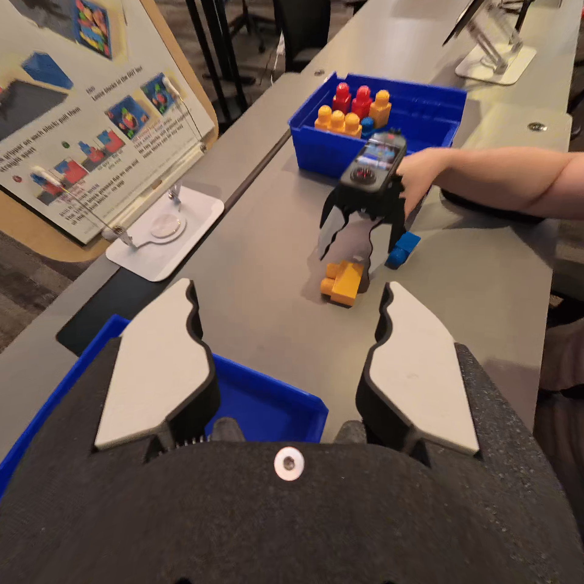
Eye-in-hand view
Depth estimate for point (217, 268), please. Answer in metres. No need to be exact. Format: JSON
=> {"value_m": 0.46}
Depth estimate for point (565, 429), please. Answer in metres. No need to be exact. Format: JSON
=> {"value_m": 0.32}
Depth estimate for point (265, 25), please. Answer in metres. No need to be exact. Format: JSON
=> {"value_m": 2.69}
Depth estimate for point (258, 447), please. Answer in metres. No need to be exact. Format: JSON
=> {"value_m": 0.05}
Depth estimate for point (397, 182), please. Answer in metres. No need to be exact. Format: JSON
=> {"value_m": 0.29}
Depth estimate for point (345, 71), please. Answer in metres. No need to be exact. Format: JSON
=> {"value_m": 0.81}
